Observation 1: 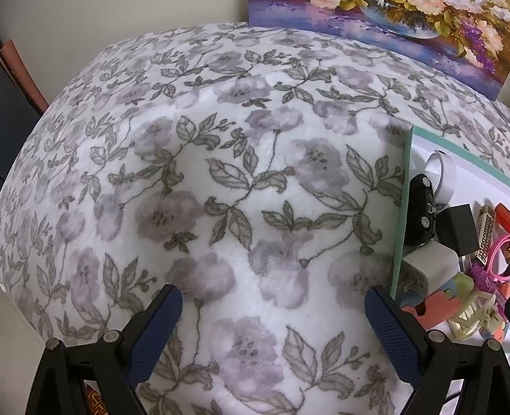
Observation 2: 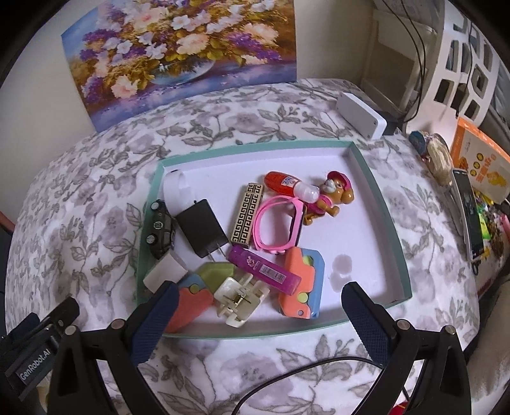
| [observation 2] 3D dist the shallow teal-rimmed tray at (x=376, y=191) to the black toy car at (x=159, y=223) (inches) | 10.6 |
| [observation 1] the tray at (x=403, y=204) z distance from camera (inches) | 7.5 |
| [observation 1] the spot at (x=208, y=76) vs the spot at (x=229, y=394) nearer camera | spot at (x=229, y=394) |
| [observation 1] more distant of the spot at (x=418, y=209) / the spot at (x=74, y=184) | spot at (x=74, y=184) |
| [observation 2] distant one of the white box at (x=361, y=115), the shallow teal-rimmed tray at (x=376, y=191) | white box |
